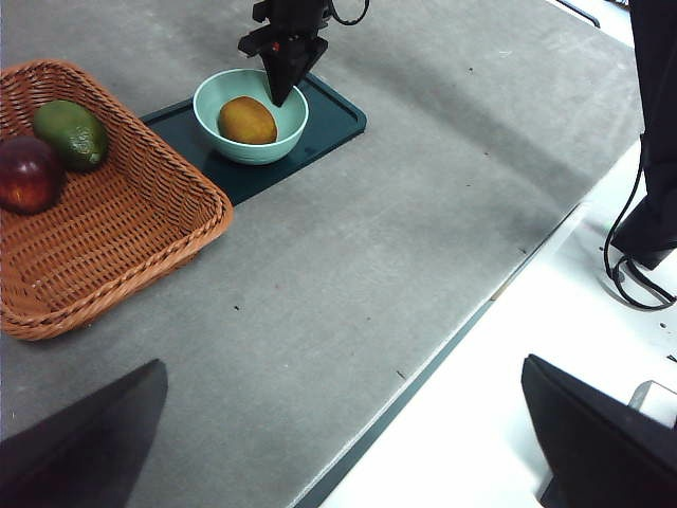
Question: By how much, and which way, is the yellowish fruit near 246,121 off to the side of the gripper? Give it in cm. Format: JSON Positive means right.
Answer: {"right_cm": -10.8}

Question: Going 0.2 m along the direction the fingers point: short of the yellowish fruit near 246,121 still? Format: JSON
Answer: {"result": true}

